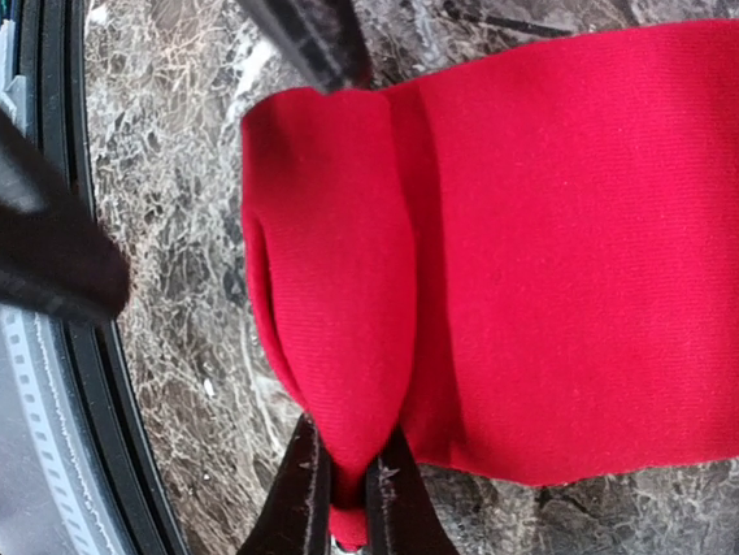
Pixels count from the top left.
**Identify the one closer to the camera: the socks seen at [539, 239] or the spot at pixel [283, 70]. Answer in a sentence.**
Between the socks seen at [539, 239] and the spot at pixel [283, 70], the one that comes first in depth is the socks seen at [539, 239].

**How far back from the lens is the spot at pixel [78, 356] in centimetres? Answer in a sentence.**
The distance from the camera to the spot at pixel [78, 356] is 15.5 cm.

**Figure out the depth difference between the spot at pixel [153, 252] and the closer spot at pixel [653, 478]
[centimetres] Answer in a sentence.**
Seen from the camera, the spot at pixel [153, 252] lies further off than the spot at pixel [653, 478] by about 5.2 cm.

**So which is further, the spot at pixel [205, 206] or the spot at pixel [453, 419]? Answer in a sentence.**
Checking the spot at pixel [205, 206] against the spot at pixel [453, 419], the farther from the camera turns out to be the spot at pixel [205, 206].

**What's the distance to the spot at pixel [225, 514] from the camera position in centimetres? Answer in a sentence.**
Measured from the camera, the spot at pixel [225, 514] is 12.7 cm away.

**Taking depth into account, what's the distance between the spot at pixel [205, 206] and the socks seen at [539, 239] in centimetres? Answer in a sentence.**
Measured in 3D, the distance from the spot at pixel [205, 206] to the socks seen at [539, 239] is 8.4 cm.

